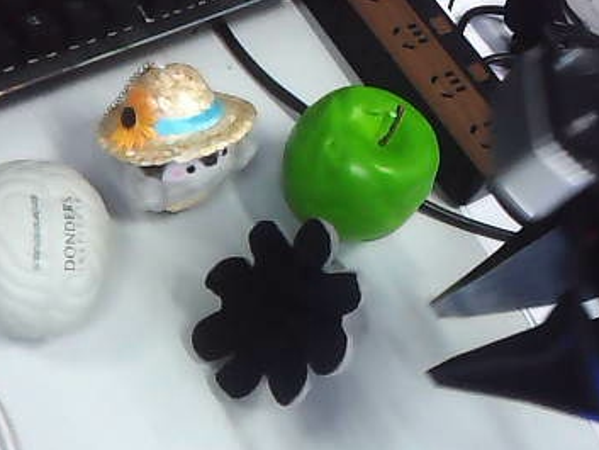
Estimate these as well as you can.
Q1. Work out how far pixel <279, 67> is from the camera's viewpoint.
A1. 48.9 cm.

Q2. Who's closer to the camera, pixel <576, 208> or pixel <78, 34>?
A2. Pixel <576, 208>.

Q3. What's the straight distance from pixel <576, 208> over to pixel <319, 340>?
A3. 12.3 cm.

